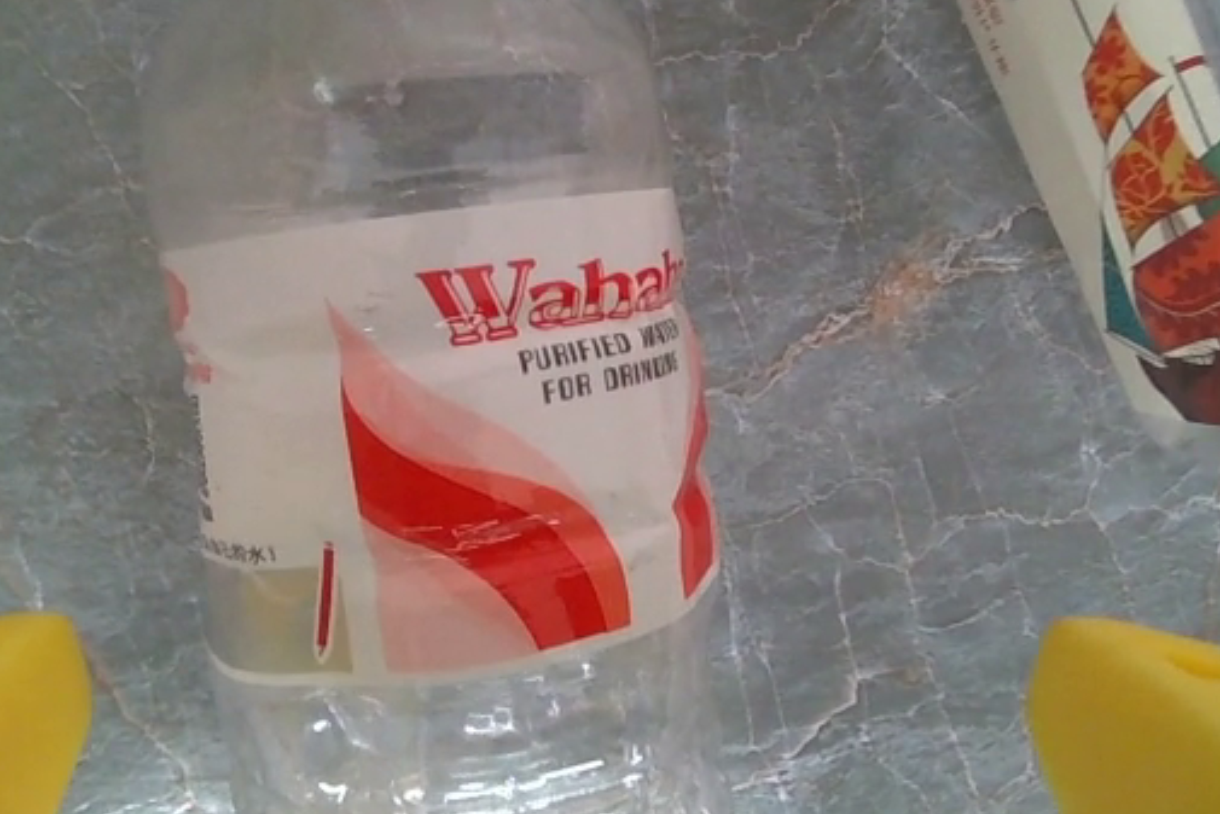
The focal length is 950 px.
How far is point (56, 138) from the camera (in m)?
0.141
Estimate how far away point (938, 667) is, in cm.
17.8
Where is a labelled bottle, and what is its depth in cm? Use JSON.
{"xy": [414, 199], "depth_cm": 9.1}
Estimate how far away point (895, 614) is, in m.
0.176
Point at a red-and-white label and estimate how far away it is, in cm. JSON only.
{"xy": [450, 402], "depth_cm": 9.2}
